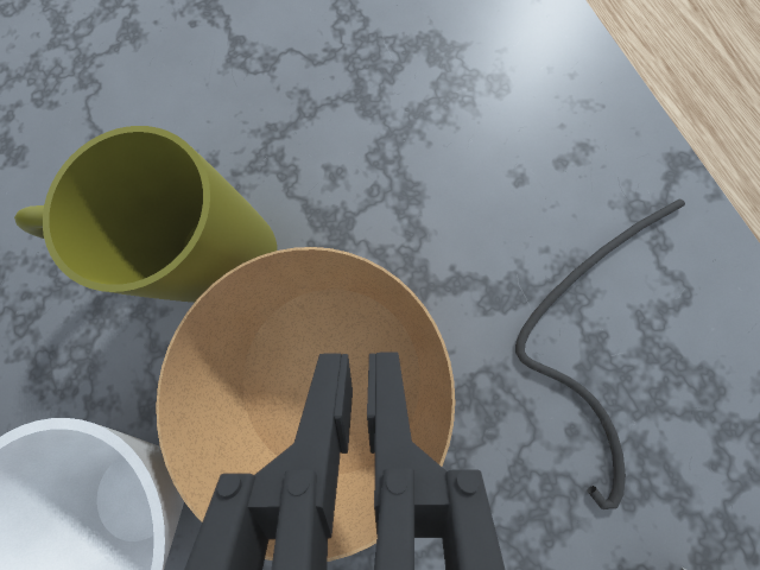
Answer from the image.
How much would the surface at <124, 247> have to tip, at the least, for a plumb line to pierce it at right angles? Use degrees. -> 88 deg
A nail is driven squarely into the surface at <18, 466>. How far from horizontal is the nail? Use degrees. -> 27 deg
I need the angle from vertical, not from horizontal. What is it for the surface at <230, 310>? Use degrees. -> 8 deg
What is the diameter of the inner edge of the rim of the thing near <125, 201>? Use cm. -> 6.4 cm
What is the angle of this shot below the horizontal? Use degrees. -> 80 deg
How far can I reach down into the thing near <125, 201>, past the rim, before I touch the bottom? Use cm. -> 7.6 cm
